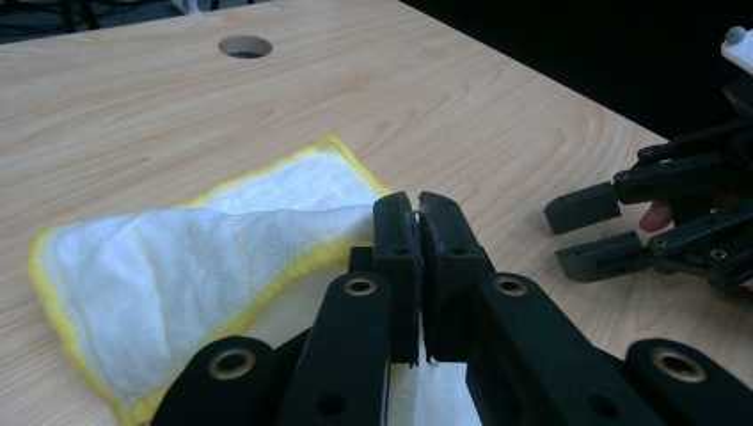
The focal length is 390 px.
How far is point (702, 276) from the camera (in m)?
0.178
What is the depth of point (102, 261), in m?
0.177
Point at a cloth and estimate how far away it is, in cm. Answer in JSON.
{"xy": [155, 281], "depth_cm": 17.7}
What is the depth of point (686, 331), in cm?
22.3
